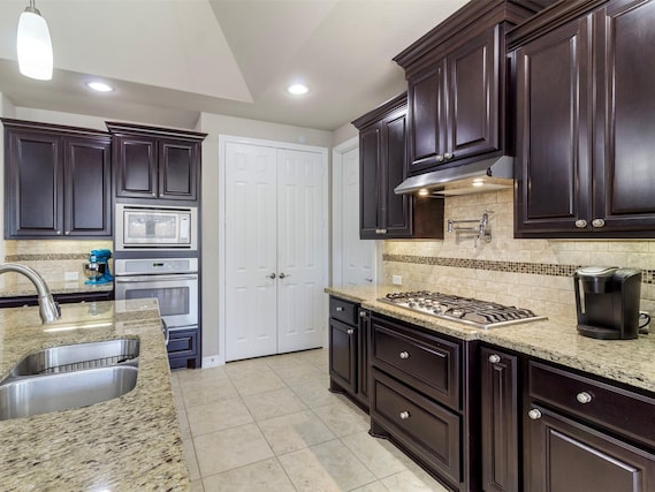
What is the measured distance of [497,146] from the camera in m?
1.96

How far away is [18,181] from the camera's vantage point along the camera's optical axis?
10.3ft

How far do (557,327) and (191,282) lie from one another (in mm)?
3140

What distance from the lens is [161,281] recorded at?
3.45 m

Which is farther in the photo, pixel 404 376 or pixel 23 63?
pixel 404 376

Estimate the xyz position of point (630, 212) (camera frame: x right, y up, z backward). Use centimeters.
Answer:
(124, 14, -151)

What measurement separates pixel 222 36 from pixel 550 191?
2.79m

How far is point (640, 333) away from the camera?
170 cm

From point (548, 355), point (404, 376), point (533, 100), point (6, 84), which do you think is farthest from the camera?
point (6, 84)

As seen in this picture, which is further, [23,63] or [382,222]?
[382,222]

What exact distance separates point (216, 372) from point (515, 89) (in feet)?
11.4

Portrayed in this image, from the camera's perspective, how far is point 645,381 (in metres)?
1.20

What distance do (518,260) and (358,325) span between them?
3.94ft

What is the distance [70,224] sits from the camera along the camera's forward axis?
131 inches

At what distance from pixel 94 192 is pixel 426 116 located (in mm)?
3196

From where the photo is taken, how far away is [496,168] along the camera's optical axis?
1901 mm

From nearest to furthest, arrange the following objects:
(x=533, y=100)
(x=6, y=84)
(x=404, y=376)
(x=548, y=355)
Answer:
(x=548, y=355)
(x=533, y=100)
(x=404, y=376)
(x=6, y=84)

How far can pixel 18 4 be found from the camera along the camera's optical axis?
2.44m

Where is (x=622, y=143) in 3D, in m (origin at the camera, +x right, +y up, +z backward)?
(1.22, 0.43, -1.52)

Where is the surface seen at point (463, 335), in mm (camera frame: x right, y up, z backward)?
(672, -447, -1776)

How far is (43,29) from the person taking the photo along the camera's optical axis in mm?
1536

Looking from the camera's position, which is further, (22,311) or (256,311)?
(256,311)

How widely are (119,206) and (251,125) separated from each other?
1.66 metres
